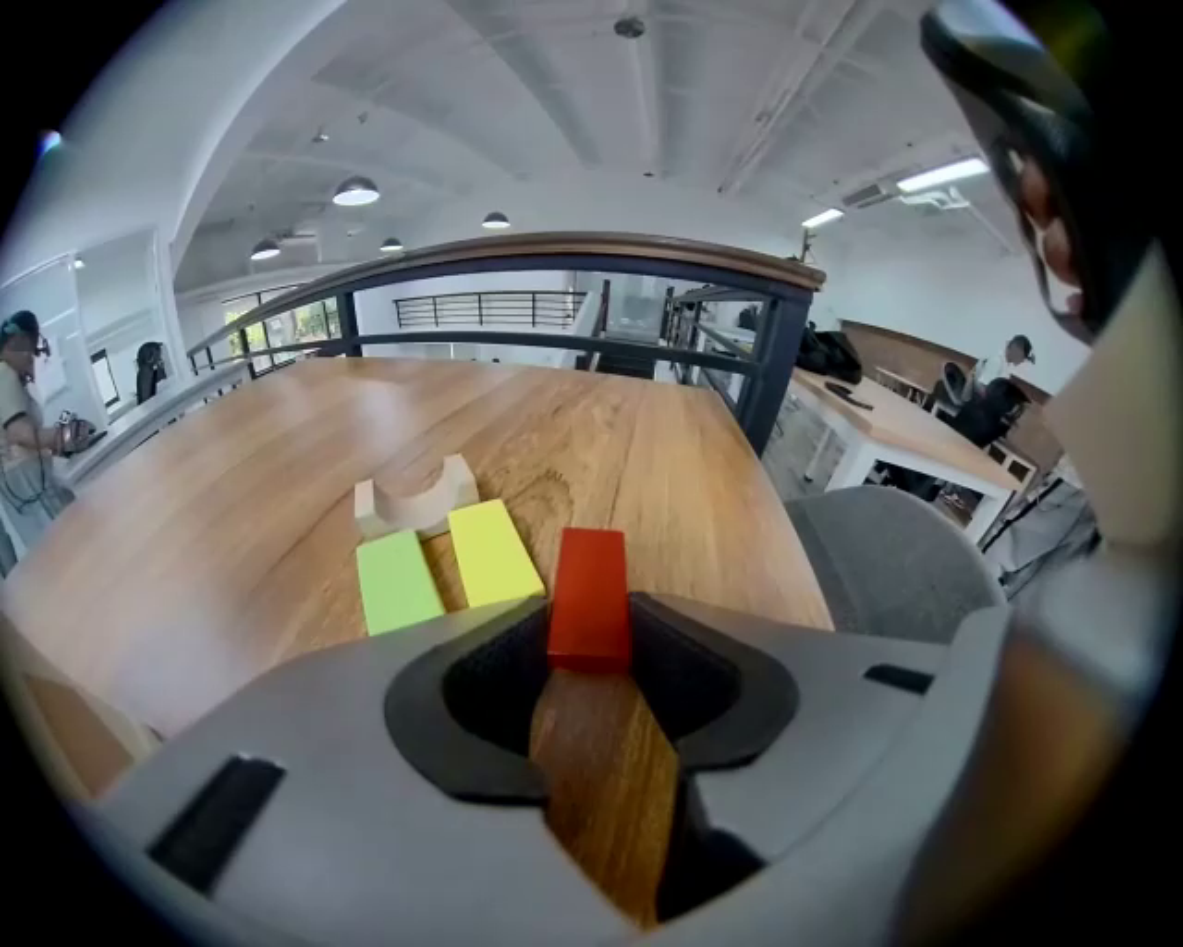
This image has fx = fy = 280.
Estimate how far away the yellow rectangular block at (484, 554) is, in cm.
12.1
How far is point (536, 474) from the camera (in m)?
0.187
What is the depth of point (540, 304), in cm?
515.7
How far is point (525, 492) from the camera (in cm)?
17.0
